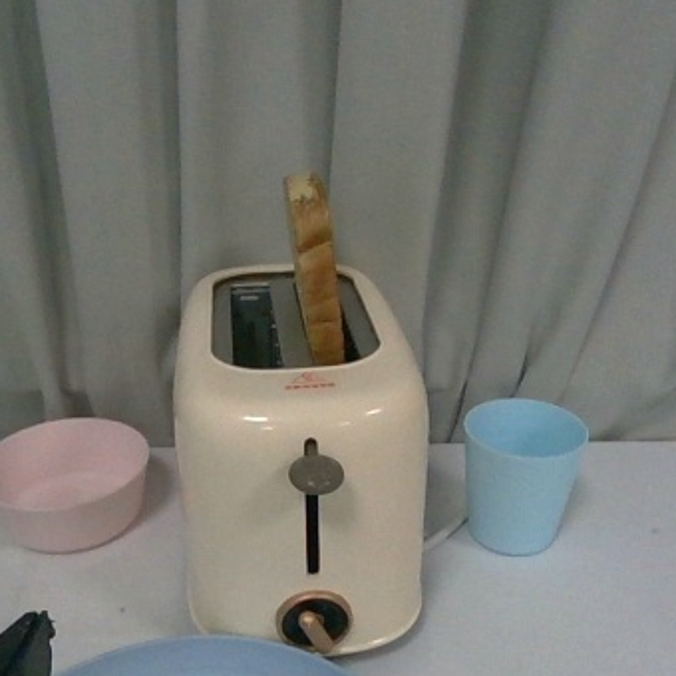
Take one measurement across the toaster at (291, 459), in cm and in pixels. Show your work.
Real size ≈ 12.1 cm
Edge pixels: (177, 459), (426, 459)
Apparent size = 426 - 177 = 249 px
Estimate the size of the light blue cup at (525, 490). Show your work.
Real size ≈ 10.1 cm
Edge pixels: (525, 400), (525, 553)
Apparent size = 553 - 400 = 153 px
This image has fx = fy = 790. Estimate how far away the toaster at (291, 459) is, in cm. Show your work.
Distance = focal length × real size / apparent size = 790 × 12.1 / 249 = 38.4 cm
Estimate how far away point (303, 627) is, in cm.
39.3
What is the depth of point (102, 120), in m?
0.468
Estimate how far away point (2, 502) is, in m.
0.544
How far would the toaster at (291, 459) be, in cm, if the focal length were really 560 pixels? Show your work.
Distance = focal length × real size / apparent size = 560 × 12.1 / 249 = 27.2 cm
